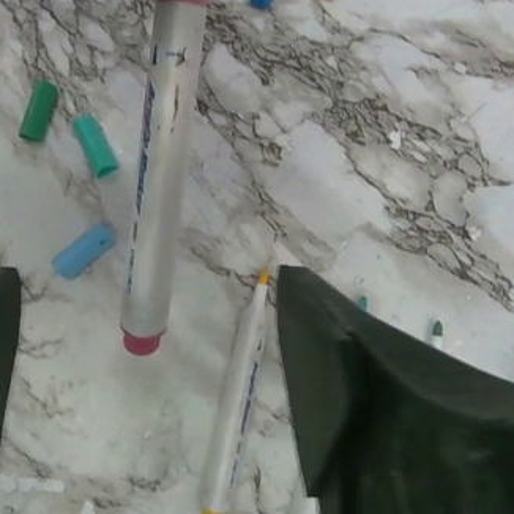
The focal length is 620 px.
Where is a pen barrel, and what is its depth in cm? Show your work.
Position in the image: (177, 44)
Endpoints: (142, 338), (182, 0)
Apparent size = √((182 - 142)² + (338 - 0)²) = 340 px
Physical size ≈ 8.8 cm
Depth = focal length · physical size / apparent size = 620 · 8.8 / 340 = 16.0 cm
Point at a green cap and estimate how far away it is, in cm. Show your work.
Position in the image: (43, 100)
Endpoints: (29, 141), (49, 83)
Apparent size = √((49 - 29)² + (141 - 83)²) = 61 px
Physical size ≈ 3.2 cm
Depth = focal length · physical size / apparent size = 620 · 3.2 / 61 = 32.5 cm
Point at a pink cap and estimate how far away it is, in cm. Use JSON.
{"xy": [148, 344], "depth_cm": 17.0}
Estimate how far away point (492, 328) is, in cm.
27.2
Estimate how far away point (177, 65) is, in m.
0.148
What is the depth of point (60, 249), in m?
0.306
